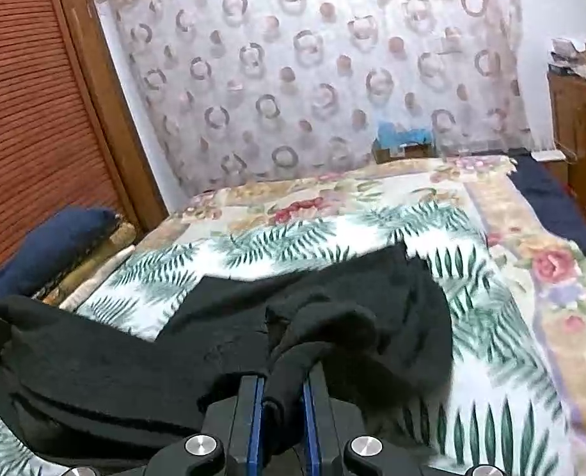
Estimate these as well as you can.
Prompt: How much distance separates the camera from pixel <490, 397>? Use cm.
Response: Looks like 21.2 cm.

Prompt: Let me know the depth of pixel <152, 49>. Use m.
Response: Looks like 2.098 m.

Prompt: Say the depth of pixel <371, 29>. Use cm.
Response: About 181.6 cm.

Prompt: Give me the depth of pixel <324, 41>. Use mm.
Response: Around 1901 mm.

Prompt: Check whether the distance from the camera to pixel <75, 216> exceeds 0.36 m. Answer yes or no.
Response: Yes

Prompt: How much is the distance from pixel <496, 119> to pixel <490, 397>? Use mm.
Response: Just about 1970 mm.

